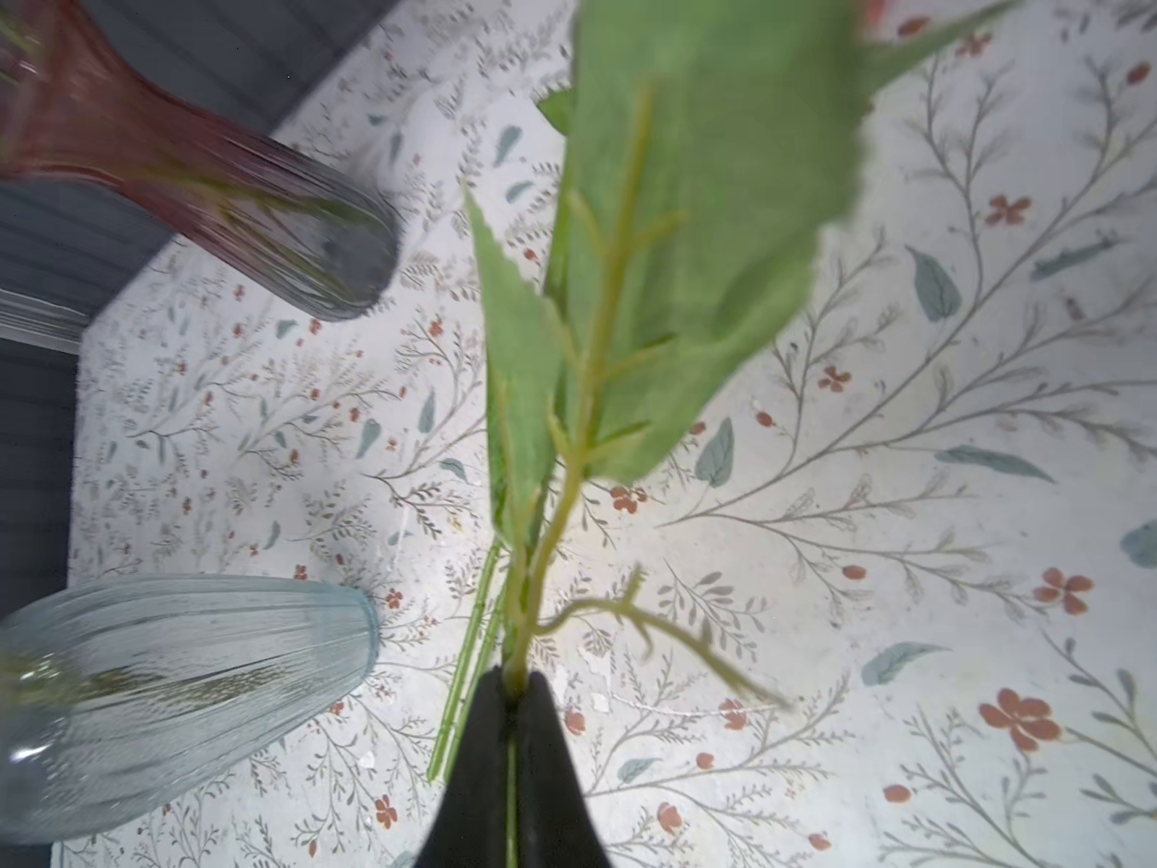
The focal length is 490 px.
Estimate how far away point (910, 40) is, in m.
0.224
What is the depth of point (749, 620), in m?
0.225
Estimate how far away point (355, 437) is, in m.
0.383
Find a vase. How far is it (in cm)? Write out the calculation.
Location: (137, 682)
Edge pixels: (91, 583), (169, 800)
Apparent span = sqrt((169 - 91)**2 + (800 - 583)**2) = 231 px
Physical span ~ 9.9 cm
Depth = focal length * physical span / apparent span = 490 * 9.9 / 231 = 21.0 cm
